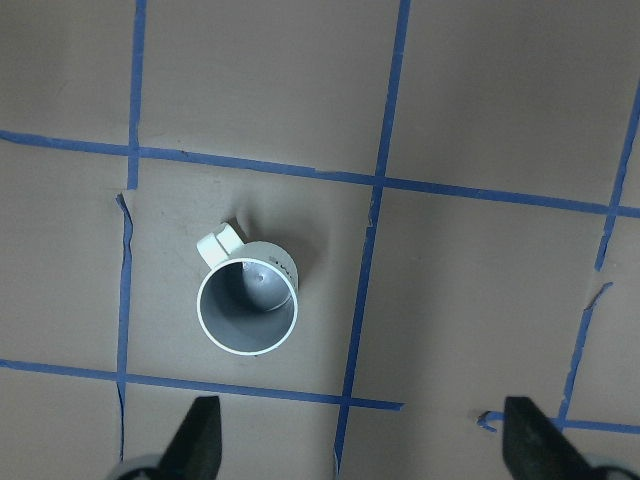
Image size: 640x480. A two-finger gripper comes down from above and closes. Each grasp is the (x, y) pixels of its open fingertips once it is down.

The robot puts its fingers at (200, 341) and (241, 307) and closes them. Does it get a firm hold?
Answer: Yes

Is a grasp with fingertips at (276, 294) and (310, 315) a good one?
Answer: Yes

